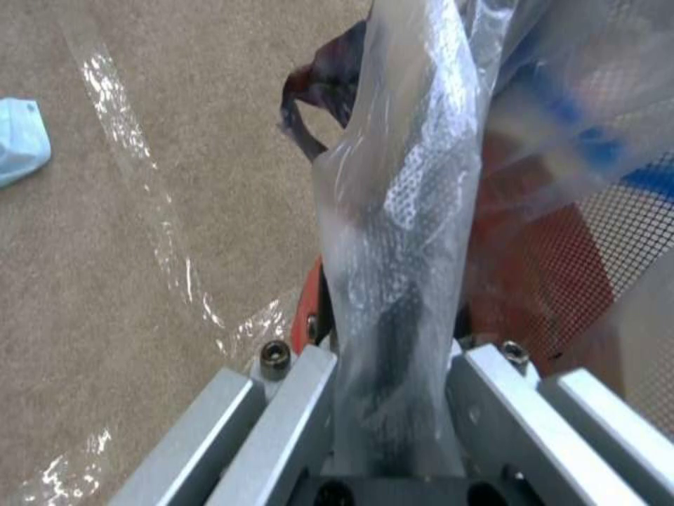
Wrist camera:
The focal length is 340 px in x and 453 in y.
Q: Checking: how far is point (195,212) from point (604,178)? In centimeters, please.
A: About 44.3 cm apart.
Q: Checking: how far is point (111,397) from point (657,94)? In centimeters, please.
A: About 49.3 cm apart.
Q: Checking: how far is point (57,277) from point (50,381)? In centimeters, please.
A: About 8.9 cm apart.
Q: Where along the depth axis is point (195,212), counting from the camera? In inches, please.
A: Point (195,212) sits about 18.4 in away.
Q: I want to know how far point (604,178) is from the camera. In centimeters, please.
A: Somewhere near 16.3 cm.
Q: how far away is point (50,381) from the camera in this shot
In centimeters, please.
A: The depth is 37.6 cm.
